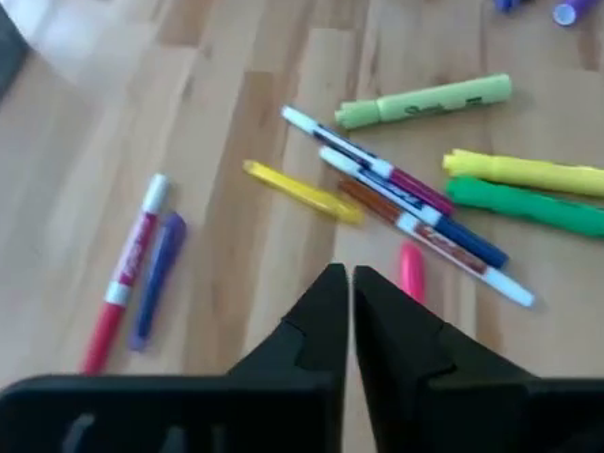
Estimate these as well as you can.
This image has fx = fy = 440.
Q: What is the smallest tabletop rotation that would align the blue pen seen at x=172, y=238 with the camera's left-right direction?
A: 81°.
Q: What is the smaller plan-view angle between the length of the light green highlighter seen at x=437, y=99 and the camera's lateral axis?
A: 9°.
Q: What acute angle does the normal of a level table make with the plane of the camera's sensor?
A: 68°.
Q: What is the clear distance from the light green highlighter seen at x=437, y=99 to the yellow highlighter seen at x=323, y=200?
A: 0.048 m.
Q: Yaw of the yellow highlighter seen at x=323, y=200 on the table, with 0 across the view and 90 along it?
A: 29°.
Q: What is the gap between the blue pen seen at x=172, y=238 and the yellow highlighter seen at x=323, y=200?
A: 0.054 m.
